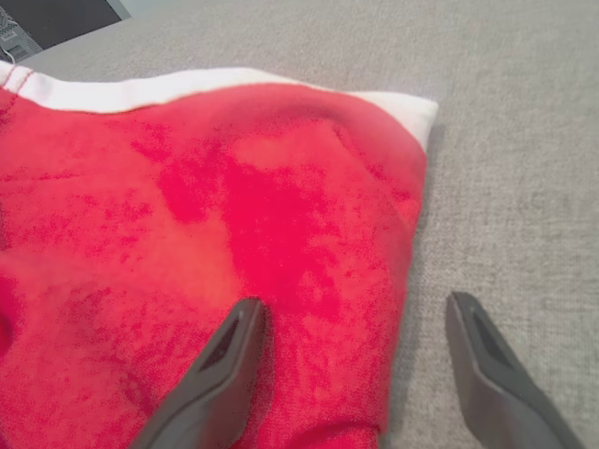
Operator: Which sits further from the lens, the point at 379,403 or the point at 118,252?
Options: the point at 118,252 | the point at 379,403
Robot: the point at 118,252
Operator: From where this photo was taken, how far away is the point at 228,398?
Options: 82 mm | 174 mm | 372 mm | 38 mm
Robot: 82 mm
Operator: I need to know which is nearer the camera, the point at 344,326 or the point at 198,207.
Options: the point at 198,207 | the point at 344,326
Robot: the point at 344,326
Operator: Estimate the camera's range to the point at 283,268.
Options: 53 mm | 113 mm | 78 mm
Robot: 113 mm
